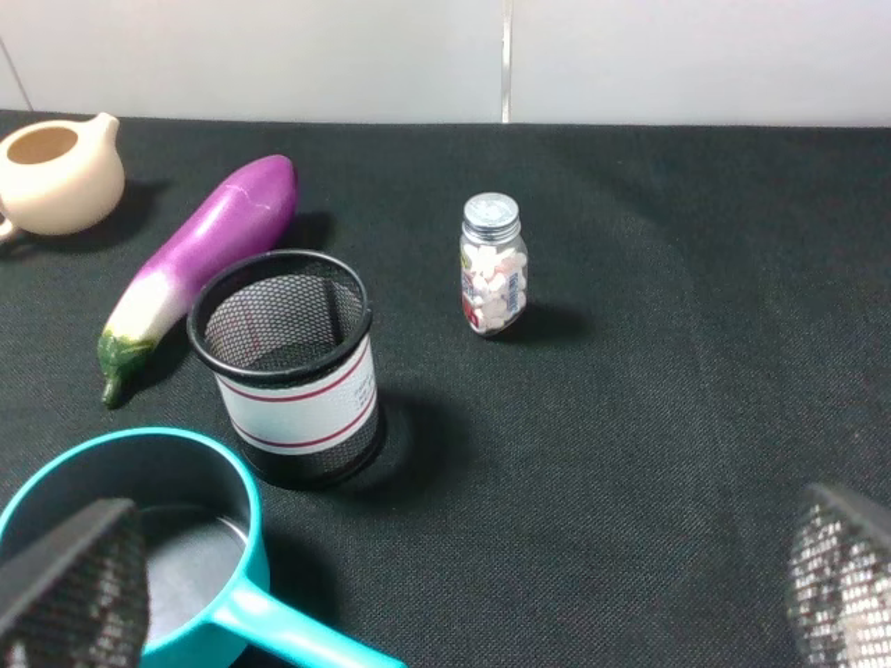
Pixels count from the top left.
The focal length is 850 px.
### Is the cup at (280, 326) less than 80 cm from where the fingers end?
yes

